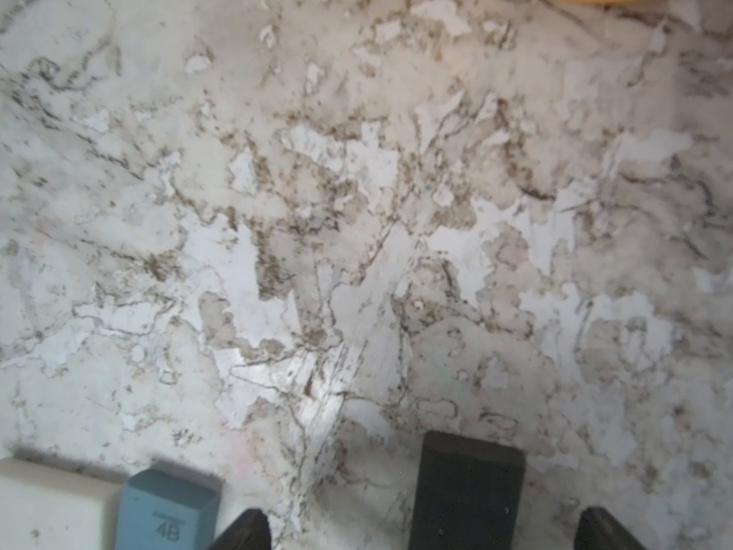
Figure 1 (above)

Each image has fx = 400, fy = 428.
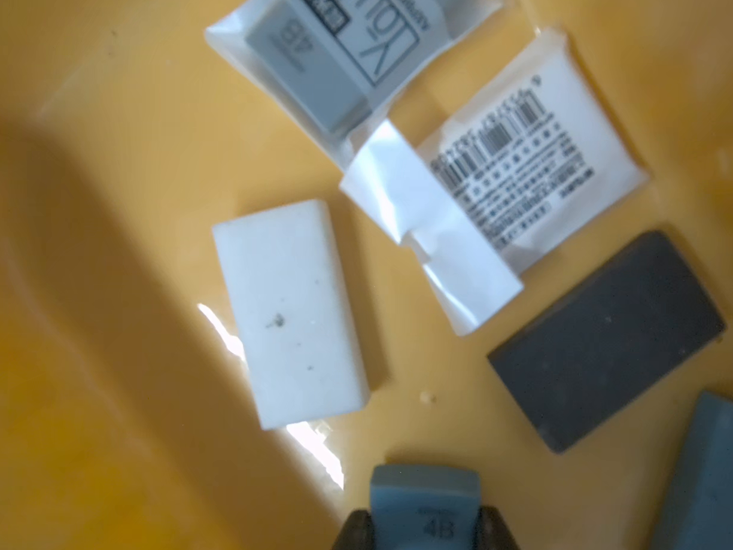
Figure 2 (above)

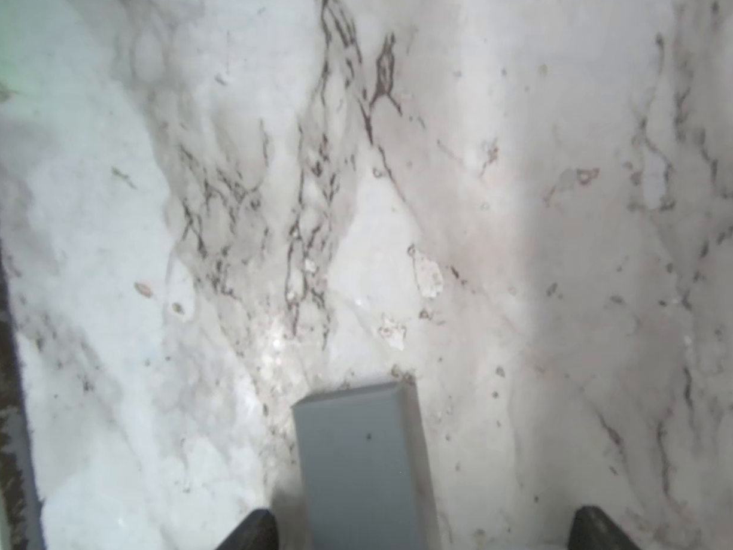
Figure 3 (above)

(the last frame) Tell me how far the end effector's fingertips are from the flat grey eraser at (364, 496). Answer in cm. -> 1.7 cm
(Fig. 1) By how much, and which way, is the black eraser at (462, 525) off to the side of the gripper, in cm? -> Right 1.2 cm
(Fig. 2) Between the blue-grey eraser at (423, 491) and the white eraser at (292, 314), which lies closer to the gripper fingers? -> The blue-grey eraser
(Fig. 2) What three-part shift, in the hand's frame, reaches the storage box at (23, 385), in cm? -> Left 8.1 cm, up 3.7 cm, forward 0.4 cm
